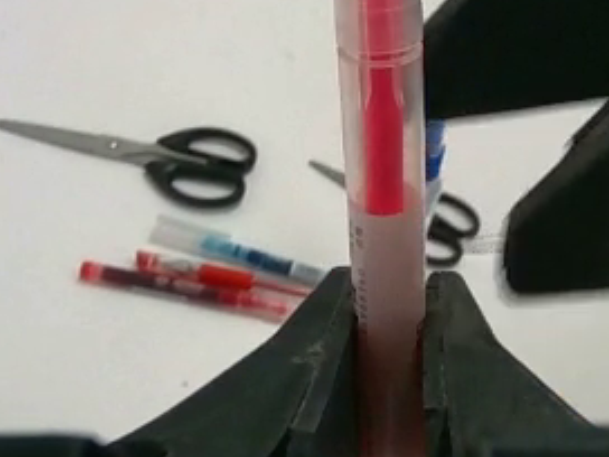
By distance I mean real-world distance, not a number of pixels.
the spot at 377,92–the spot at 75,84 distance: 52 cm
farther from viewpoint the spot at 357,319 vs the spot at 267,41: the spot at 267,41
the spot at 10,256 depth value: 49 cm
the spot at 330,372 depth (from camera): 10 cm
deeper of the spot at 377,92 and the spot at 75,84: the spot at 75,84
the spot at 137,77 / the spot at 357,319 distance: 51 cm
